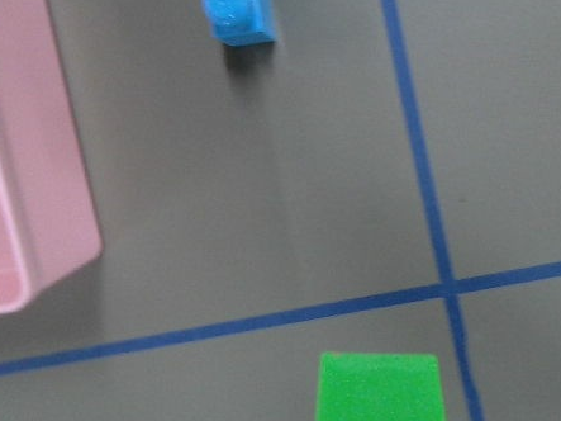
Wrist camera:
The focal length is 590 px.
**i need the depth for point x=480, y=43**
Roughly 36.5 centimetres.

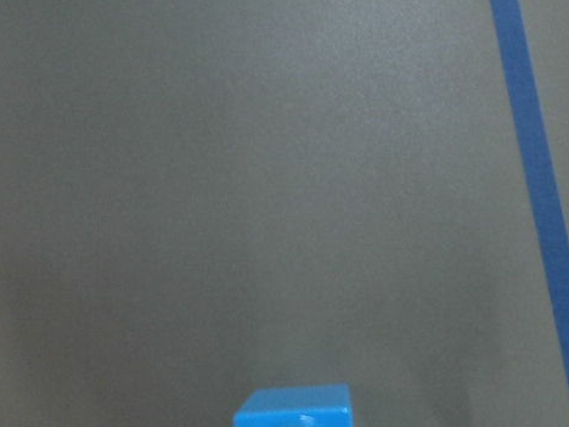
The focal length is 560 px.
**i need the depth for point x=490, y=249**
Roughly 18.5 centimetres.

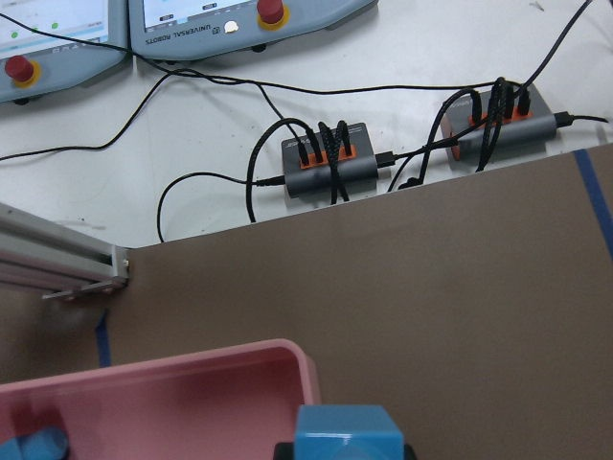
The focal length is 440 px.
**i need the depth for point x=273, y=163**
Roughly 49.4 centimetres.

